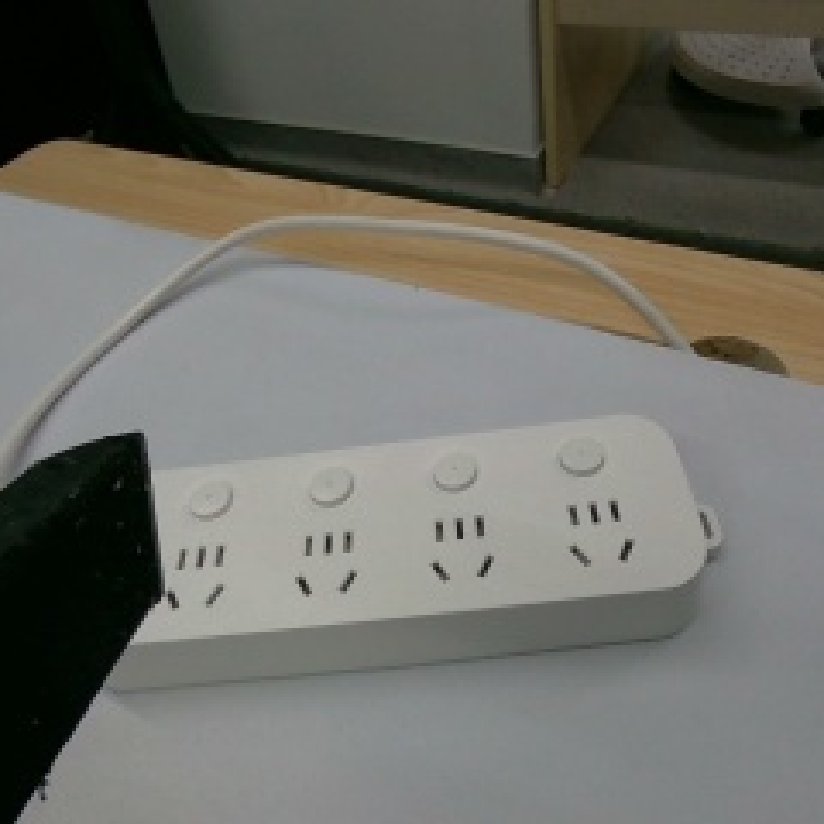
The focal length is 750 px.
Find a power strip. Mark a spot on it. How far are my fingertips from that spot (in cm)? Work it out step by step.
Where the fingertips would meet: pixel (497, 469), depth ≈ 11.2 cm
Power strip: pixel (427, 544), depth ≈ 22.8 cm
Forward = object depth - fingertip depth = 22.8 - 11.2 = 11.6 cm
Right of the fingertips ≈ -1.2 cm
Down from the fingertips ≈ 3.1 cm
Straight-line distance = √(forward² + right² + down²) = √(11.6² + (-1.2)² + 3.1²) = 12.1 cm
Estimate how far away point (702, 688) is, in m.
0.22
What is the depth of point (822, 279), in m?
0.36
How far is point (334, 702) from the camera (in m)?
0.23
